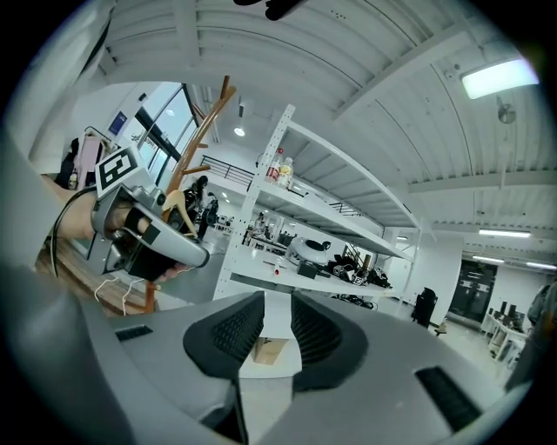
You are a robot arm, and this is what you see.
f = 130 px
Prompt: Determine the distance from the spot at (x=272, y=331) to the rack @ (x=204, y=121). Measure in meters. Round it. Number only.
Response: 1.09

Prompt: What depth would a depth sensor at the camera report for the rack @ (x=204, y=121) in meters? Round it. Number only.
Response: 0.34

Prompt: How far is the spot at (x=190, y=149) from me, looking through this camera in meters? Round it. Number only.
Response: 0.34

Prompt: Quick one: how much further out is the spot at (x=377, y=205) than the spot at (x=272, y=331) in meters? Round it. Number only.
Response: 0.56

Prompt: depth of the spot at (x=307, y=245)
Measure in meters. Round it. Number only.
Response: 1.10

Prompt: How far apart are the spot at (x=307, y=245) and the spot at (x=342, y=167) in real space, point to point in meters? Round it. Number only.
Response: 0.70

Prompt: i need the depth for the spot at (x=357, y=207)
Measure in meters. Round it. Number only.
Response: 1.51

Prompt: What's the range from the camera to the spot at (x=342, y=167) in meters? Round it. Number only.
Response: 0.91

